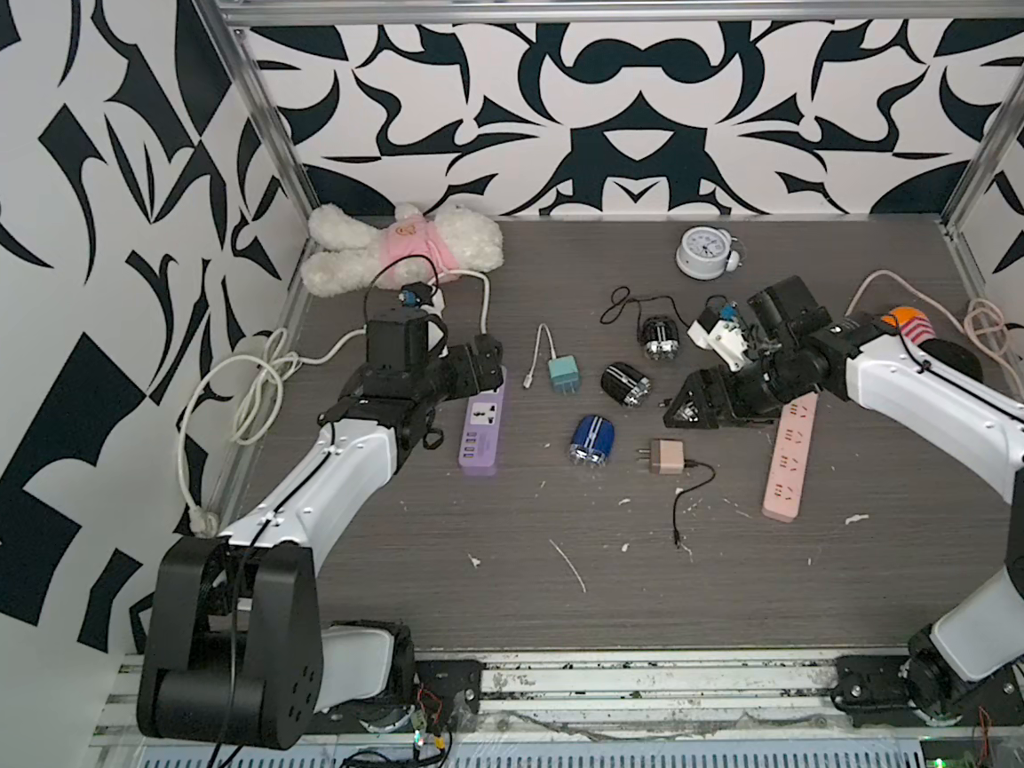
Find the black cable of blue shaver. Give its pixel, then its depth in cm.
(690, 462), 92.1 cm
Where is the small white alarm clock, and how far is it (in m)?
(703, 253), 1.124 m
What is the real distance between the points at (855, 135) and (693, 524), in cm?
69.6
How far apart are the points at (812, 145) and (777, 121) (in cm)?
9.1
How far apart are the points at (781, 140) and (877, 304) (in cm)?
31.8
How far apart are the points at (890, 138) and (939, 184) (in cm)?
14.5
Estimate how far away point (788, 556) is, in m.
0.856
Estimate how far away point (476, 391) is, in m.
0.798
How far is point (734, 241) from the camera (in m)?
1.165
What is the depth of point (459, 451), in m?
0.910
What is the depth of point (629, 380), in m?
0.975
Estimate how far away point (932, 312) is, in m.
1.038
